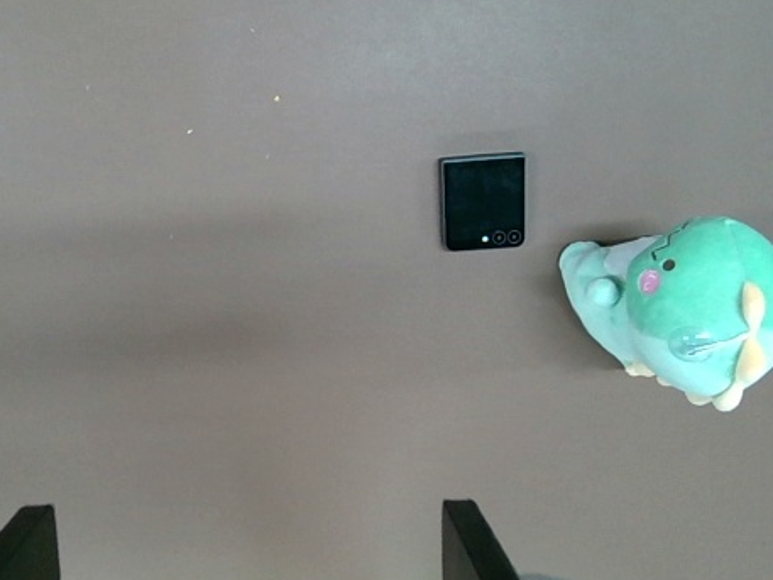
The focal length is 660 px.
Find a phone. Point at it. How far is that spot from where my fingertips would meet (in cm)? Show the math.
Where the fingertips would meet: pixel (250, 514), depth ≈ 16.4 cm
Phone: pixel (482, 188), depth ≈ 57.2 cm
Ahead = object depth - fingertip depth = 57.2 - 16.4 = 40.8 cm
Right of the fingertips ≈ 17.6 cm
Down from the fingertips ≈ -13.7 cm
Straight-line distance = sqrt(ahead^2 + right^2 + down^2) = sqrt(40.8^2 + 17.6^2 + (-13.7)^2) = 46.5 cm
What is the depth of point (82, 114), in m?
0.586
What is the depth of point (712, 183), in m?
0.570
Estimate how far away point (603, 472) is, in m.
0.642
